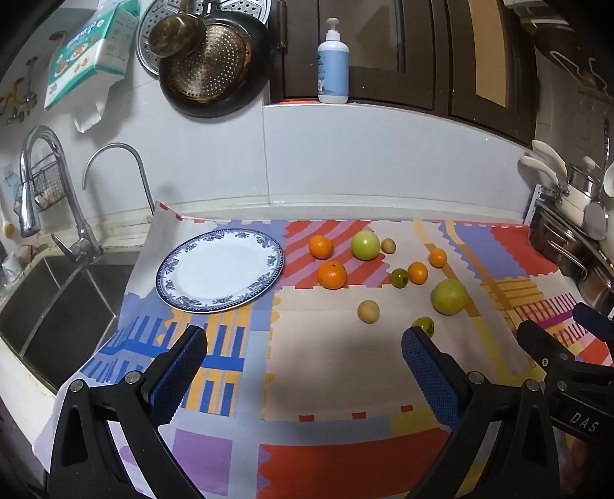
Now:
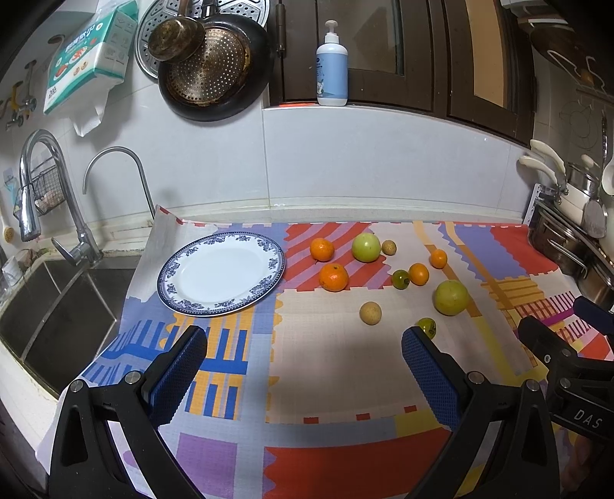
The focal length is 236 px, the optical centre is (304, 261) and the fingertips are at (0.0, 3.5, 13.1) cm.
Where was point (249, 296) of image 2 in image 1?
[247, 293]
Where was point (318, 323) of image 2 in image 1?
[315, 321]
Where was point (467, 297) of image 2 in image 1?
[466, 297]
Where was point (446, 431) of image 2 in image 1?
[443, 431]
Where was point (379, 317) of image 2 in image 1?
[376, 315]
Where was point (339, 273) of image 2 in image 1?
[337, 271]
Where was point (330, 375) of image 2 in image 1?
[327, 373]
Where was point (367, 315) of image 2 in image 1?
[365, 313]
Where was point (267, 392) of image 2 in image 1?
[263, 390]
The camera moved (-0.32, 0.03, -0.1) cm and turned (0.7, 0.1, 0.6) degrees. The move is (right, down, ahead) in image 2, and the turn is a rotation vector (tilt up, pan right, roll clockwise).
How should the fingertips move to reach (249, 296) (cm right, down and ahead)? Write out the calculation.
In image 1: (247, 293)
Lens distortion: small
Without the rotation = (247, 293) rotated by (-0.7, -0.1, -0.6) degrees = (247, 297)
Shift in x = 247 - 249 = -2 px, too small to triangulate
Depth ≈ 31.6 cm
Right of the camera ≈ -7.5 cm
Down from the camera ≈ 4.8 cm
From the fingertips = (right, down, depth) - fingertips = (-7.5, 4.8, 31.6) - (0.0, 3.5, 13.1) = (-7.5, 1.3, 18.5) cm
Between the fingers? no
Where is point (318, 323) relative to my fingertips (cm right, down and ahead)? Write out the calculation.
In image 1: (315, 321)
Lens distortion: small
Without the rotation = (315, 321) rotated by (-0.7, -0.1, -0.6) degrees = (315, 324)
Shift in x = 315 - 318 = -3 px, too small to triangulate
Depth ≈ 29.0 cm
Right of the camera ≈ 1.8 cm
Down from the camera ≈ 7.9 cm
From the fingertips = (right, down, depth) - fingertips = (1.8, 7.9, 29.0) - (0.0, 3.5, 13.1) = (1.8, 4.4, 15.9) cm
Between the fingers? no
